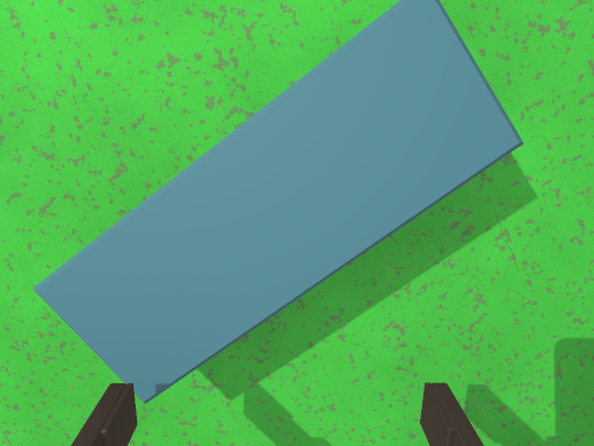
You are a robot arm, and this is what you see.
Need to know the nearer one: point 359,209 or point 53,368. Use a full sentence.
In the comparison between point 359,209 and point 53,368, the closer to the camera is point 359,209.
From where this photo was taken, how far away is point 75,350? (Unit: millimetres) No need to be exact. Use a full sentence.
Point 75,350 has a depth from the camera of 161 millimeters.
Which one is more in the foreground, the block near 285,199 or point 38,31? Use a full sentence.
Of the block near 285,199 and point 38,31, the lower depth value goes to the block near 285,199.
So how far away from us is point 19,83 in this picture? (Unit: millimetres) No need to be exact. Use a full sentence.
Point 19,83 sits 136 millimeters from the camera.
